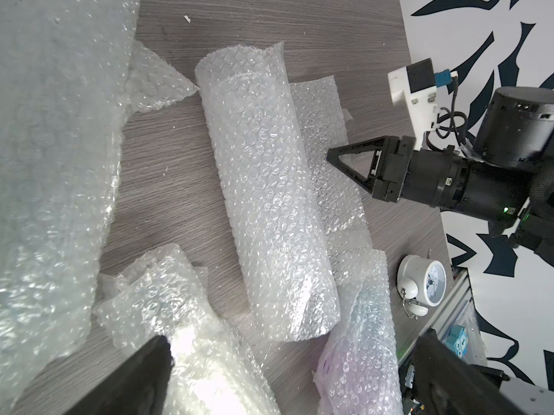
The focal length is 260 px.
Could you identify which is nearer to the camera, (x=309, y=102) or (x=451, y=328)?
(x=309, y=102)

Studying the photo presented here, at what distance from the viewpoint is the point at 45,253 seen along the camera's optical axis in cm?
14.0

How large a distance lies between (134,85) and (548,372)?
2.982ft

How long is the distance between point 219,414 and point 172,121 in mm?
246

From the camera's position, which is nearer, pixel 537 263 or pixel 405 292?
pixel 405 292

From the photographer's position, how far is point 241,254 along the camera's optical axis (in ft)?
0.782

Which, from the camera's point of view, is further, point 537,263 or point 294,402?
point 537,263

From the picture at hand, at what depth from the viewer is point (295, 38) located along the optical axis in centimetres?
35.1

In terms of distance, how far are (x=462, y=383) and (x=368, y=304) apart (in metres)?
0.267

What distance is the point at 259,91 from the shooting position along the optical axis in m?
0.230

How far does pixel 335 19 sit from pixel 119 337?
470 mm

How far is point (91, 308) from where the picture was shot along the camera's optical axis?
0.169m

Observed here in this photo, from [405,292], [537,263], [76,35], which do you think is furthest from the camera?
[537,263]

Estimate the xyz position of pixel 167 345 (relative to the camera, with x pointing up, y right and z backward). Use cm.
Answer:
(-4.3, -3.6, -8.8)

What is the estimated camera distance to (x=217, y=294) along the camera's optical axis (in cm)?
27.4

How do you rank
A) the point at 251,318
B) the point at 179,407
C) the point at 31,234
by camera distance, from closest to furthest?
the point at 31,234 → the point at 179,407 → the point at 251,318

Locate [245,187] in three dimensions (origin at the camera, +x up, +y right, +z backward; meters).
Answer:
(0.017, -0.027, -0.226)

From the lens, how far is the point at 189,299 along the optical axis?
0.670 feet

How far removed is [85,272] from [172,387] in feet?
0.342

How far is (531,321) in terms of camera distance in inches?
21.55

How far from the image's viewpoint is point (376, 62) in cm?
45.9

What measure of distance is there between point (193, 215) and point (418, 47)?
0.618 metres

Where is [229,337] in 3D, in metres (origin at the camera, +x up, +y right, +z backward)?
(-0.108, -0.041, -0.230)
